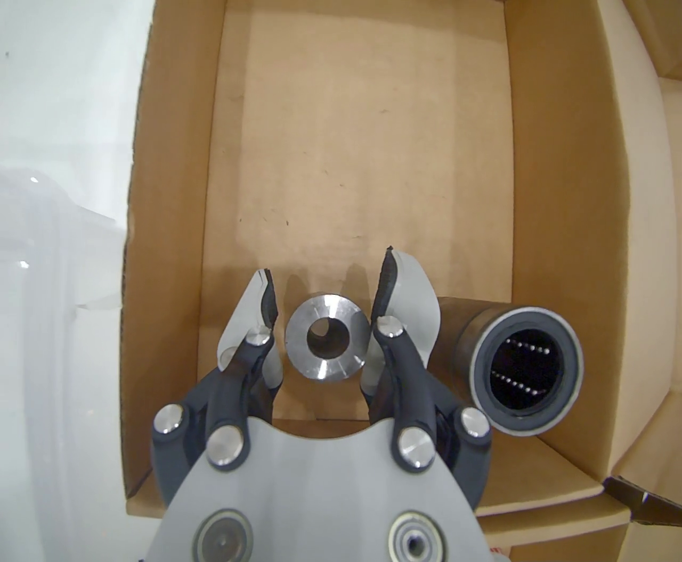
- Which sits further from the lens, the point at 408,24 or the point at 391,431?
- Of the point at 391,431 and the point at 408,24, the camera is farther from the point at 408,24.
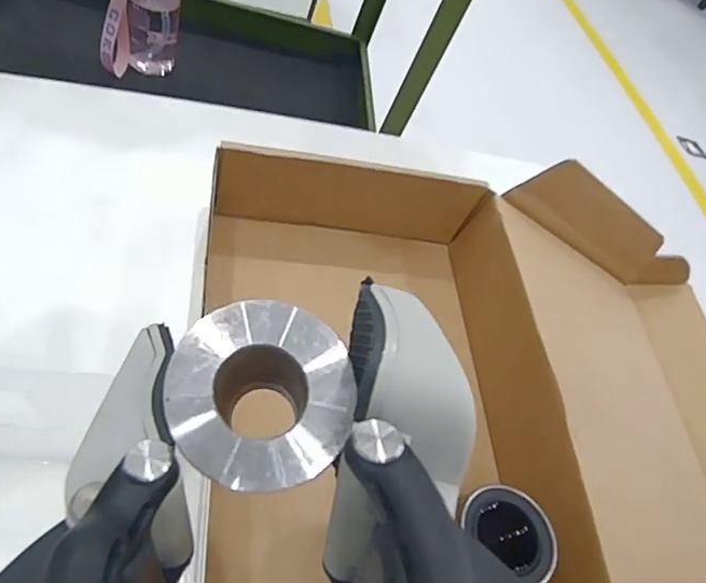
- Which sits further from the lens, the point at 35,92 or the point at 253,472?
- Of the point at 253,472 and the point at 35,92, the camera is farther from the point at 35,92.
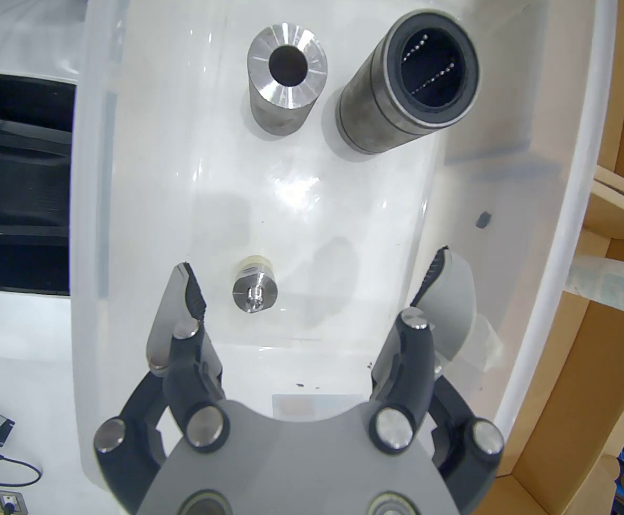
- Which sits further from the lens, the point at 441,336 or the point at 304,0?
- Of the point at 304,0 and the point at 441,336, the camera is farther from the point at 304,0.
